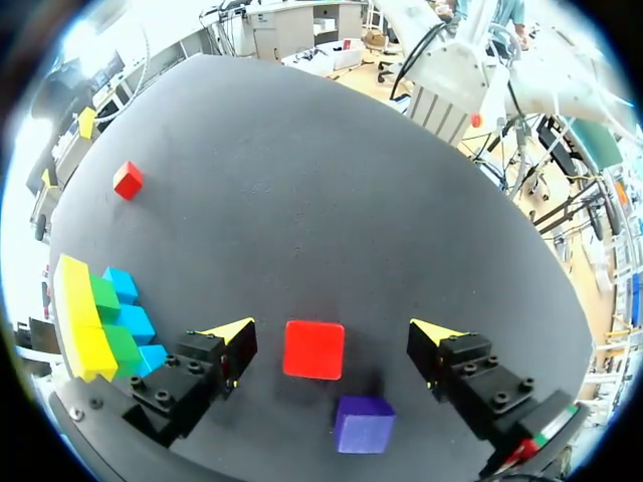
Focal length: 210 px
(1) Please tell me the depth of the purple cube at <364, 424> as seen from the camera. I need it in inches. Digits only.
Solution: 3.3
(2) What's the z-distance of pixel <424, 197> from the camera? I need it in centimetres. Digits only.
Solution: 16.2
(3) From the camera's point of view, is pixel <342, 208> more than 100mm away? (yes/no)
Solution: Yes
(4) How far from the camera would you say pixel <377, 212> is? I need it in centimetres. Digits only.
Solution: 15.7
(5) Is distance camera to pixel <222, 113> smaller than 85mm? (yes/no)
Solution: No
